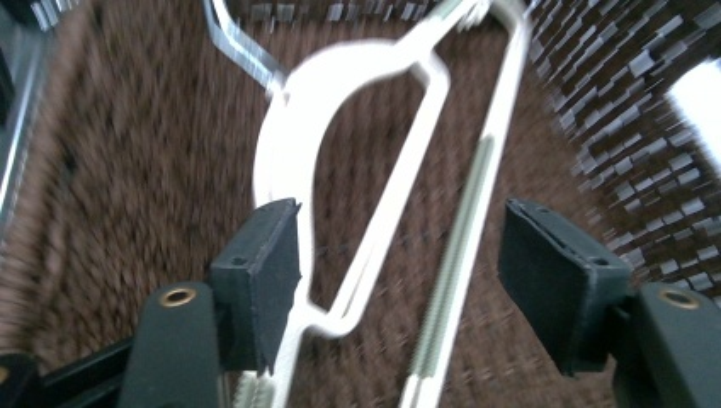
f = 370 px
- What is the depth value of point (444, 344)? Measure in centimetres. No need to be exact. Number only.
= 19
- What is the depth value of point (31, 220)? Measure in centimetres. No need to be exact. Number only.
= 8
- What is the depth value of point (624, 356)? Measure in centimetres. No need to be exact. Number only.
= 6
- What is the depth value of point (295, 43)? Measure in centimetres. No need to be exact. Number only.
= 27
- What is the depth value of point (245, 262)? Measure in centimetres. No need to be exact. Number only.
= 7
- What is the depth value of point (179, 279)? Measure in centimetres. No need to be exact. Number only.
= 18
